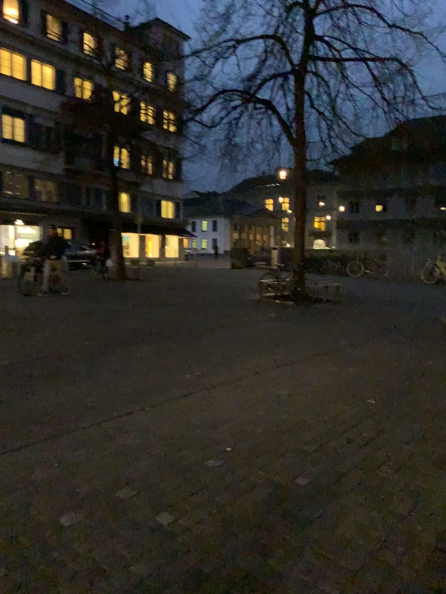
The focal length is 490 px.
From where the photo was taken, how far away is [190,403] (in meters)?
4.12

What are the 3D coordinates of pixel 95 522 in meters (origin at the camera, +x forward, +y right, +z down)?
(2.31, -0.59, 1.09)

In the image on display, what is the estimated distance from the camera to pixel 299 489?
269cm

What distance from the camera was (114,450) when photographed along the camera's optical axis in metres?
3.11

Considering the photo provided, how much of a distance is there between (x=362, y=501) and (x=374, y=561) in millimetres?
502

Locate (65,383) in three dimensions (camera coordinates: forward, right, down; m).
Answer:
(4.55, -1.45, 0.86)

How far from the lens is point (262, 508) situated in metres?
2.48

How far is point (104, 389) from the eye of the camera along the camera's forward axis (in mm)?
4398

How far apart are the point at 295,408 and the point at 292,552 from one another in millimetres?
1988

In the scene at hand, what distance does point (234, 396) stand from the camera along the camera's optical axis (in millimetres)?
4367

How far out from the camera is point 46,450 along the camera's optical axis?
308 centimetres

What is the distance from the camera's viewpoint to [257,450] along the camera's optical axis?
10.5ft

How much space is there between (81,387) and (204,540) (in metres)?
2.55

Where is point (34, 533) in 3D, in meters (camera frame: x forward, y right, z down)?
(2.20, -0.84, 1.09)

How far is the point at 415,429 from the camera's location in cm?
366

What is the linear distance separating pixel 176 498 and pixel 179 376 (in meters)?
2.47
